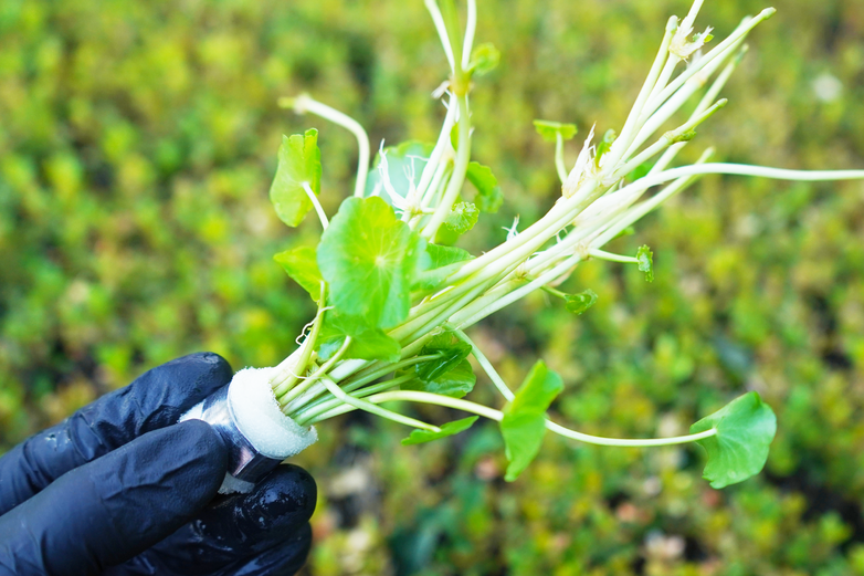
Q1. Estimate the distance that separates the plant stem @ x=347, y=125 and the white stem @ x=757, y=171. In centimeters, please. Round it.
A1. 11 centimetres

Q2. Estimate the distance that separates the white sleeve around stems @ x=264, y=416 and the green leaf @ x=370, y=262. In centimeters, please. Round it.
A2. 5 centimetres

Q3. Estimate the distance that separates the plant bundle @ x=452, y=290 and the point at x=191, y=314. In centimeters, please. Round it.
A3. 17 centimetres

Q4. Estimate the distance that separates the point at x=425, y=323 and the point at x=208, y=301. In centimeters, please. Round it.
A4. 16 centimetres

